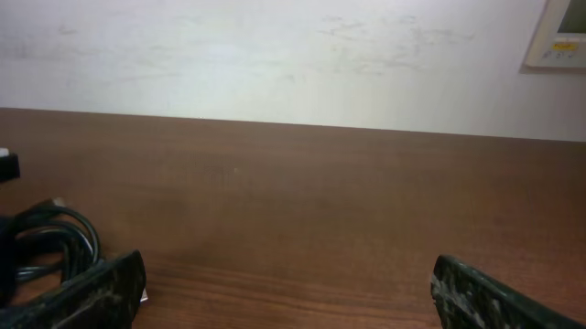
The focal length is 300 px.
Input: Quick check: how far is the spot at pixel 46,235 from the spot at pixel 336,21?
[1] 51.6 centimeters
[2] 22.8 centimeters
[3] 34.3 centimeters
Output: 1
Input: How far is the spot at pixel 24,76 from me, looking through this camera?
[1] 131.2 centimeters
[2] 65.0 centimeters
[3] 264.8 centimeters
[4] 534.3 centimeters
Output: 2
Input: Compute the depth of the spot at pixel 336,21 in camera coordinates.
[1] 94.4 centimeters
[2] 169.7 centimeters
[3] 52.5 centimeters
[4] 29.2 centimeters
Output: 3
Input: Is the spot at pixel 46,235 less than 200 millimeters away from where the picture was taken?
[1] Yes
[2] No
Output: 2
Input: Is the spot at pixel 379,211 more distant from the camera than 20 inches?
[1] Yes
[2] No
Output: 2
